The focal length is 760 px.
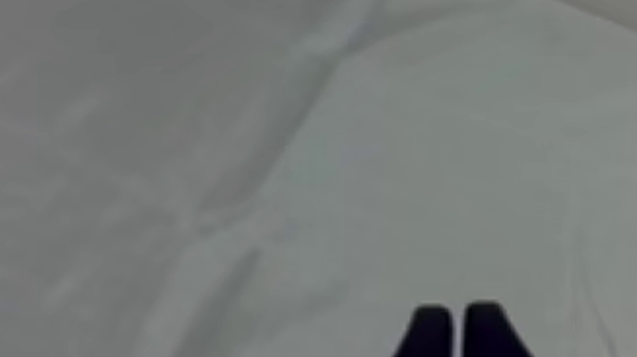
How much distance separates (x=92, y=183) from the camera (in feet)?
1.241

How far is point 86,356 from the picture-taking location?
30.7 cm

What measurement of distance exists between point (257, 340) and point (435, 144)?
0.565 ft

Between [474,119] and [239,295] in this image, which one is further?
[474,119]

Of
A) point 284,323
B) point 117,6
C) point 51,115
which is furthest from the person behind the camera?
point 117,6

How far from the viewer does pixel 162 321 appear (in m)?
0.325

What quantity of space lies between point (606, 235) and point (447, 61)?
16.7cm

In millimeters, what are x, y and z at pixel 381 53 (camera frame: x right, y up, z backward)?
(41, 83, -493)

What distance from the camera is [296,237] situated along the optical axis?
0.371m

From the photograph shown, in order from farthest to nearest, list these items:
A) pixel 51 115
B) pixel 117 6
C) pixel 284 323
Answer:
pixel 117 6 > pixel 51 115 > pixel 284 323

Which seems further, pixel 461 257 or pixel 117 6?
pixel 117 6

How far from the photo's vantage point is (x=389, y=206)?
0.394m

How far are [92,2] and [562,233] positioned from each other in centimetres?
34.1

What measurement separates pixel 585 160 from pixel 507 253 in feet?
0.343

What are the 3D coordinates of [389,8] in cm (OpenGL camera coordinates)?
(5.0, 12.2, -53.0)

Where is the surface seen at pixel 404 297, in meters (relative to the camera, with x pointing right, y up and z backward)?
(0.040, -0.056, -0.350)

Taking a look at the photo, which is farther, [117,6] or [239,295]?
[117,6]

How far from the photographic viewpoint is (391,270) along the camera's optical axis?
36.3cm

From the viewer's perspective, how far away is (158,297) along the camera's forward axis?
334mm

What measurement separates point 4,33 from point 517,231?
1.120ft

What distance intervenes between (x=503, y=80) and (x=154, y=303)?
28.3 centimetres

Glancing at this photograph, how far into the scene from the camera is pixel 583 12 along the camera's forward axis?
1.912ft

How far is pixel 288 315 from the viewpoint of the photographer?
33.5cm
